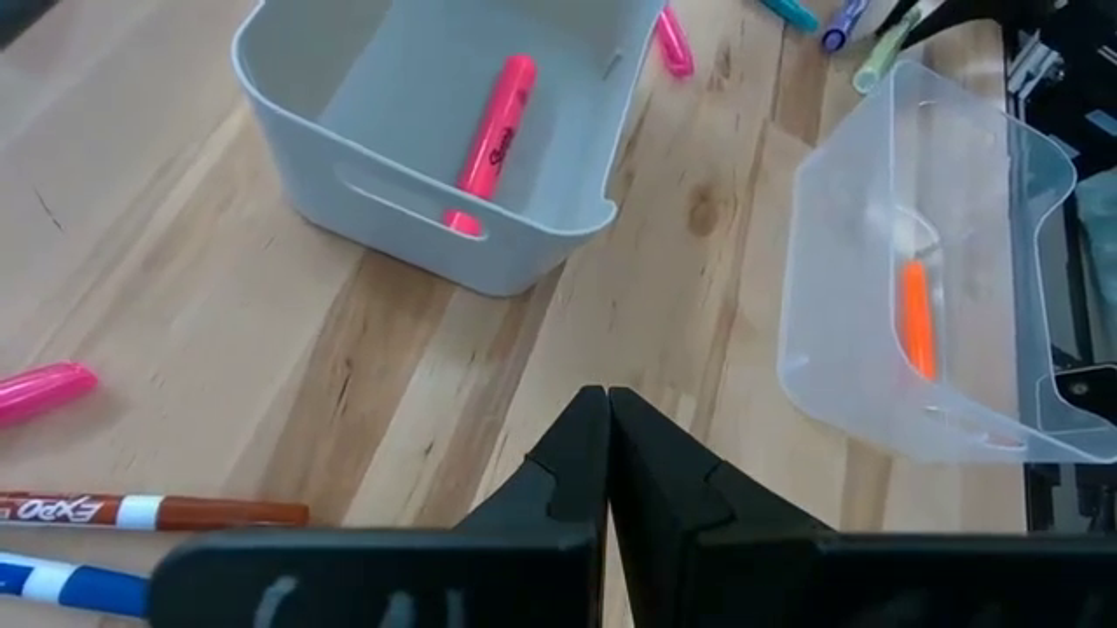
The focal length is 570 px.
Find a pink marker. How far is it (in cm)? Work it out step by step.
Pixel: (47, 386)
Endpoints: (36, 368), (51, 409)
Span in the image = √((51 − 36)² + (409 − 368)²) = 44 px
True span ≈ 1.5 cm
Distance = focal length × true span / span in the image = 570 × 1.5 / 44 = 19.4 cm
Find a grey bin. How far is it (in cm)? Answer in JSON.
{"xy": [367, 72], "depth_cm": 27.9}
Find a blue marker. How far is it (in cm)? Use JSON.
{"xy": [82, 587], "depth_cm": 17.3}
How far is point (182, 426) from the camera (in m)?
0.21
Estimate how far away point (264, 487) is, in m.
0.21
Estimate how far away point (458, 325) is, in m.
0.25
